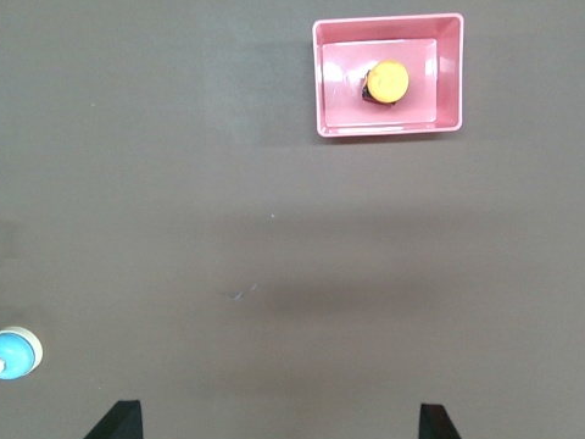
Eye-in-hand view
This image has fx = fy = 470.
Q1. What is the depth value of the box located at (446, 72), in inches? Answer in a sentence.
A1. The box located at (446, 72) is at a depth of 19.5 inches.

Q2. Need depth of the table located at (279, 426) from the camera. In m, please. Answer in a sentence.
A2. The estimated depth of the table located at (279, 426) from the camera is 0.612 meters.

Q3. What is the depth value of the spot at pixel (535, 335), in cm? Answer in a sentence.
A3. The spot at pixel (535, 335) appears at a camera distance of 57.2 centimeters.

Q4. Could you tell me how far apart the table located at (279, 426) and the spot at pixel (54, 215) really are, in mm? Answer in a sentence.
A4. The vector from the table located at (279, 426) to the spot at pixel (54, 215) has a length of 387 millimeters.

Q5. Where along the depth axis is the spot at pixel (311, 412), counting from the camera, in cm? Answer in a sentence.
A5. Looking through the camera, the spot at pixel (311, 412) is about 60.6 centimeters away.

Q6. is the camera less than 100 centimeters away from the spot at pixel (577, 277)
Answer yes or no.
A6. yes

